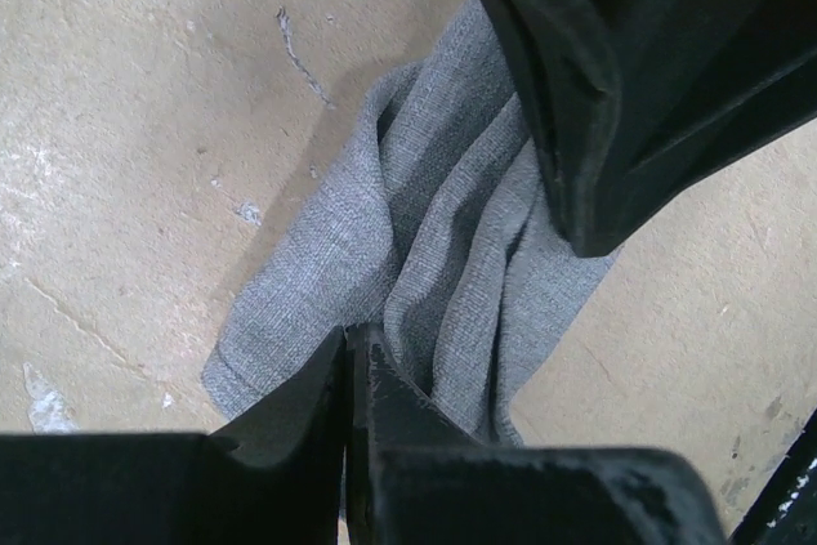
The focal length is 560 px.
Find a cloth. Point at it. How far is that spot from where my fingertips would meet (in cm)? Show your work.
Where the fingertips would meet: pixel (357, 334), depth ≈ 14.8 cm
Cloth: pixel (420, 249), depth ≈ 14.6 cm
Ahead = object depth - fingertip depth = 14.6 - 14.8 = -0.2 cm
Right of the fingertips ≈ 1.7 cm
Down from the fingertips ≈ -2.3 cm
Straight-line distance = sqrt(ahead^2 + right^2 + down^2) = sqrt((-0.2)^2 + 1.7^2 + (-2.3)^2) = 2.9 cm
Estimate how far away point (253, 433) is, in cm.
7.8
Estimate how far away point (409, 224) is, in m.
0.154
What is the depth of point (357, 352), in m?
0.123
